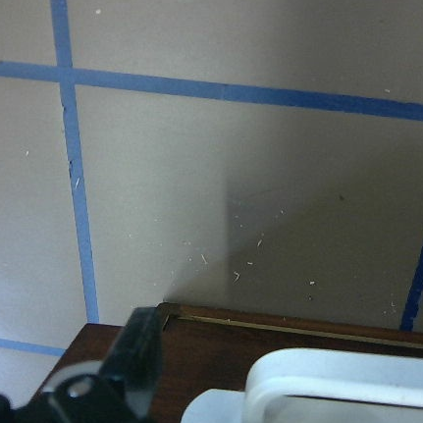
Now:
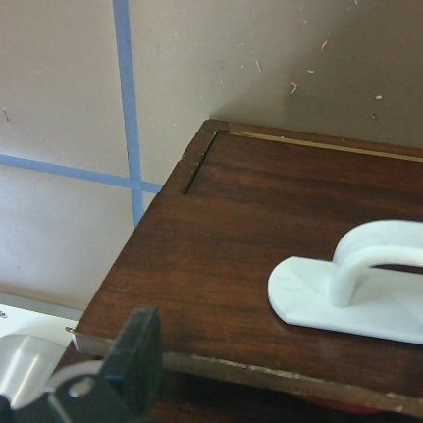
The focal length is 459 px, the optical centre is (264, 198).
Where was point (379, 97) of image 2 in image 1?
[312, 283]
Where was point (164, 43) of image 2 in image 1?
[120, 242]
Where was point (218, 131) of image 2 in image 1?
[170, 315]
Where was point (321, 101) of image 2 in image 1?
[262, 286]
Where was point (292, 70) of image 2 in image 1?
[235, 262]
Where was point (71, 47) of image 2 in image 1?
[37, 246]
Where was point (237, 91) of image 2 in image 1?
[188, 279]
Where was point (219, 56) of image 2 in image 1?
[169, 252]
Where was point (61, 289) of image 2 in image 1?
out of view
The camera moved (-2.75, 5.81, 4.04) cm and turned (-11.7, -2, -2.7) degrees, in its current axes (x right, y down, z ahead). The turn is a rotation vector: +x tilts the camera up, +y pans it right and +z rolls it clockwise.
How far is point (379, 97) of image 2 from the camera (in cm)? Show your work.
In image 1: (312, 283)
Lens distortion: small
With the camera's turn undone = (312, 283) rotated by (11.7, 2, 2.7) degrees = (326, 191)
Disparity in y = 191 - 97 = 94 px
Pixels from centre = 191 - 198 = -7 px
Depth = (focal length · move down - pixels from centre · move ahead) / disparity = (459 · 5.81 - (-7) · 4.04) / 94 = (2666.79 - (-28.28)) / 94 = 2695.07 / 94 = 28.7 cm
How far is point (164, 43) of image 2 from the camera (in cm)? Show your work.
In image 1: (120, 242)
Lens distortion: small
With the camera's turn undone = (120, 242) rotated by (11.7, 2, 2.7) degrees = (137, 142)
Disparity in y = 142 - 43 = 99 px
Pixels from centre = 142 - 198 = -56 px
Depth = (focal length · move down - pixels from centre · move ahead) / disparity = (459 · 5.81 - (-56) · 4.04) / 99 = (2666.79 - (-226.24)) / 99 = 2893.03 / 99 = 29.2 cm
